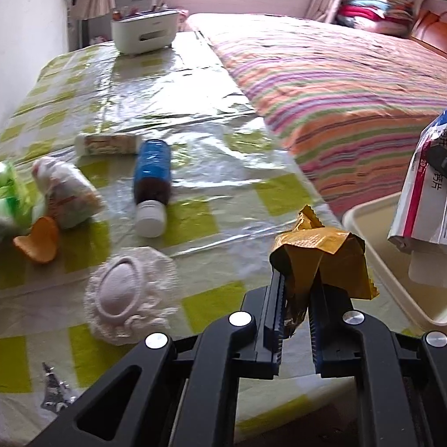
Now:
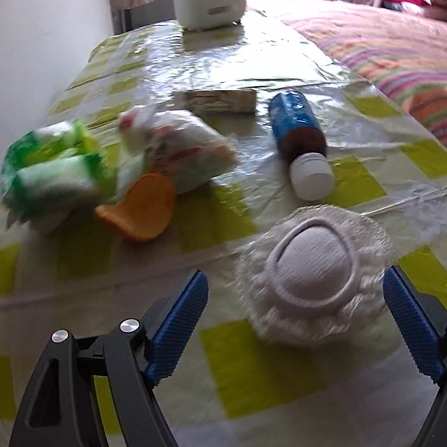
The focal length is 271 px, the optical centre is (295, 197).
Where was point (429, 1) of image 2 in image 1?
[382, 15]
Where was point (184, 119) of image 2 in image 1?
[67, 172]
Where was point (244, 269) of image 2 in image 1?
[89, 288]
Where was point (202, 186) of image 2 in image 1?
[83, 223]
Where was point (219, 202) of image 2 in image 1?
[93, 235]
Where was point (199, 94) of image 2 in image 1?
[95, 139]
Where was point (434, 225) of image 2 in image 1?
[256, 261]
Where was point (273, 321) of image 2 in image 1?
[96, 325]
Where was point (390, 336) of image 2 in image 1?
hidden
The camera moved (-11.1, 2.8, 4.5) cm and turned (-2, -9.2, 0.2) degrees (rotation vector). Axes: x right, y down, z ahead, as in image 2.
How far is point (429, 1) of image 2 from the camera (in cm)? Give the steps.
In image 1: (382, 15)
Lens distortion: too large to triangulate
Estimated depth ≈ 180.3 cm
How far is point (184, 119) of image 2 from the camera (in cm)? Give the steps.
In image 1: (67, 172)
Lens distortion: too large to triangulate
Estimated depth ≈ 19.0 cm
